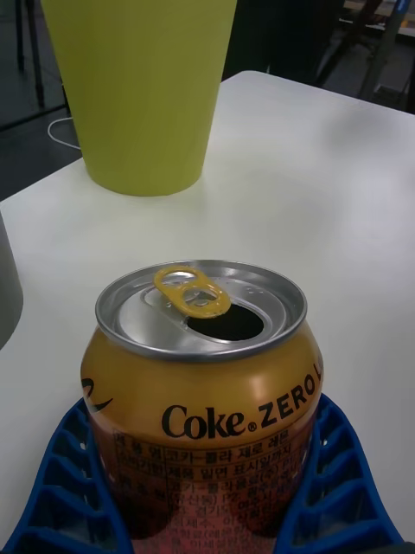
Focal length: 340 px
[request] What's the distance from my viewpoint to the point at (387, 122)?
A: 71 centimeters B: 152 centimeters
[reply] A
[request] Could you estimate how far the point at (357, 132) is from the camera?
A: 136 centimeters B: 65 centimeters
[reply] B
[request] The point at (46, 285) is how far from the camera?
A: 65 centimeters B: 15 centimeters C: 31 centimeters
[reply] C
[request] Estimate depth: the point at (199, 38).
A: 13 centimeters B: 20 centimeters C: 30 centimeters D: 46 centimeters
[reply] C
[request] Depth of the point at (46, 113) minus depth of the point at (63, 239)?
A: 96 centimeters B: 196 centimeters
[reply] B
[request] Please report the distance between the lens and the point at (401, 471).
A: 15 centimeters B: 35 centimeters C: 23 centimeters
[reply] C
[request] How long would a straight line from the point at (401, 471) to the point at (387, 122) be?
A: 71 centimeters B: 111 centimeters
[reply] A
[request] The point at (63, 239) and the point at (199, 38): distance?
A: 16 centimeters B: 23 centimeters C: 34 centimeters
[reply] B
